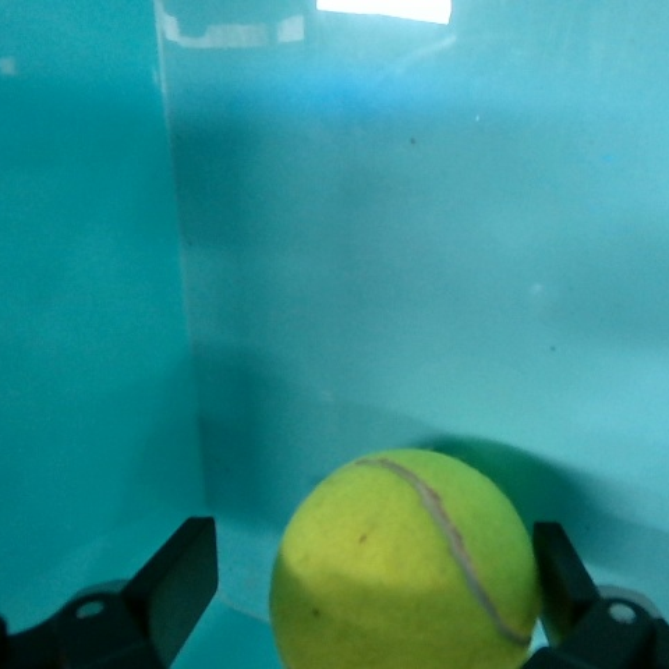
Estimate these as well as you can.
Where do I need to move, side to side and up and down, to be pointing at the blue bin near x=537, y=240? (Unit: m) A rough figure will do. Answer in JSON. Use signs: + is left and up.

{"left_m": -0.04, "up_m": 0.09}

Distance between end-effector fingertips and the tennis ball near x=406, y=570? (Unit: m) A rough figure will do. Answer in JSON.

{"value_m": 0.05}

